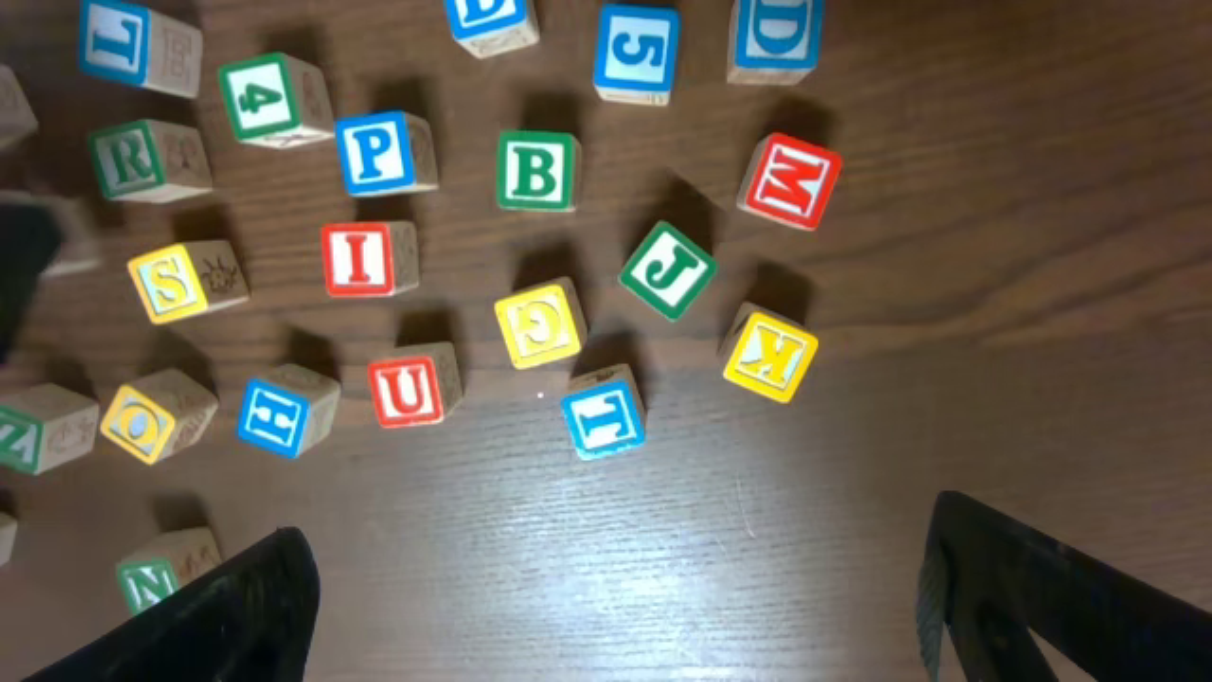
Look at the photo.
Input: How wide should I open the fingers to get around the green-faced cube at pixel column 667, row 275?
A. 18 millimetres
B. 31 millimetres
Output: B
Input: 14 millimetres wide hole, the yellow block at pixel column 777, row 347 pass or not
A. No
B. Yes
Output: A
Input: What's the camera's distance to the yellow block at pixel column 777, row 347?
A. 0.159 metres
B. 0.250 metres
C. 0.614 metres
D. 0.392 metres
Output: B
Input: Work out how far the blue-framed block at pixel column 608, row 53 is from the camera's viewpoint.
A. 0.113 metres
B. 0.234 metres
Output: B
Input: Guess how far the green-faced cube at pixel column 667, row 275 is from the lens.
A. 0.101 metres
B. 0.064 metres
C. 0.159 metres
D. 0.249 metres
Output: D
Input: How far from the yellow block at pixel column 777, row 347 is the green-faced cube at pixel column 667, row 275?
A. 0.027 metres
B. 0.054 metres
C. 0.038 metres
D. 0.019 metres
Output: B
